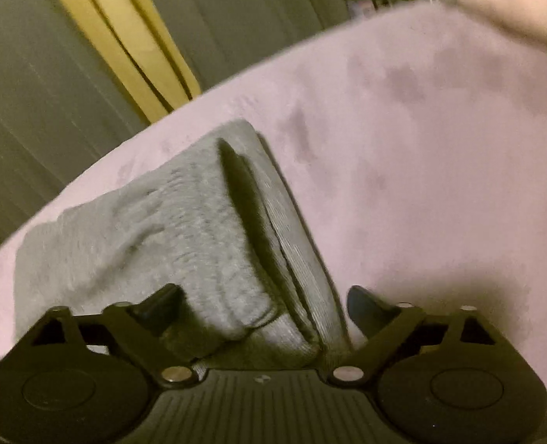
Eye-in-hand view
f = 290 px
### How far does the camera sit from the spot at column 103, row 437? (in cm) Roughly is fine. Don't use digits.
Three centimetres.

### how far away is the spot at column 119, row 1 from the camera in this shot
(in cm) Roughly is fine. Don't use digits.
Seventy centimetres.

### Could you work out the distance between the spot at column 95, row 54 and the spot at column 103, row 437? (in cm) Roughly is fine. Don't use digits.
One hundred twenty-one centimetres.

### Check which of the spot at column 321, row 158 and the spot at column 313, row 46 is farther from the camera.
The spot at column 313, row 46.

